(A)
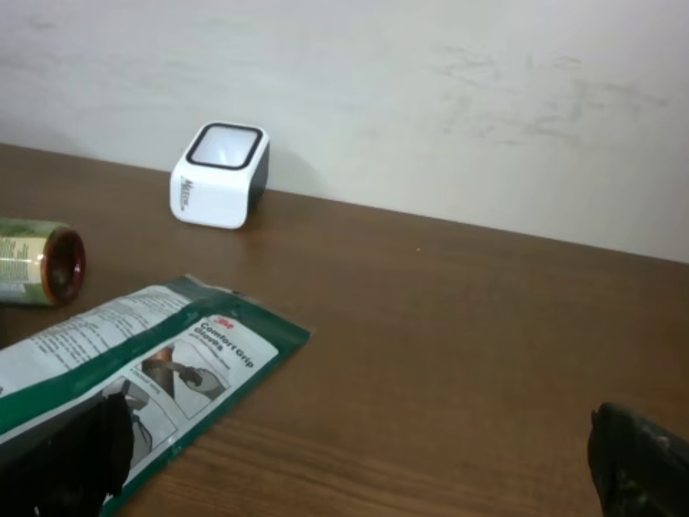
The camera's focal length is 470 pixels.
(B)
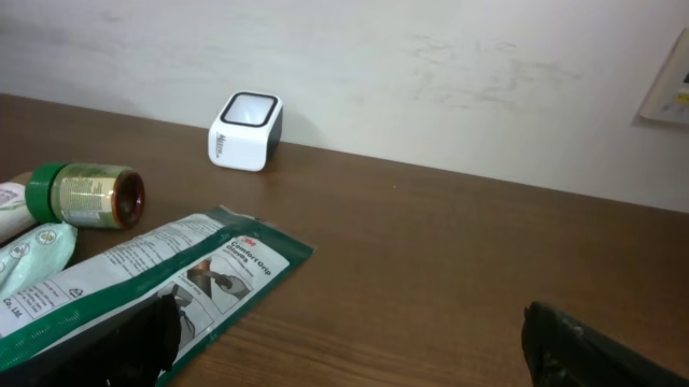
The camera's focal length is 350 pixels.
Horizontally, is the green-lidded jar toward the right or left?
Left

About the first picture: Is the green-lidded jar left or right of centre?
Left

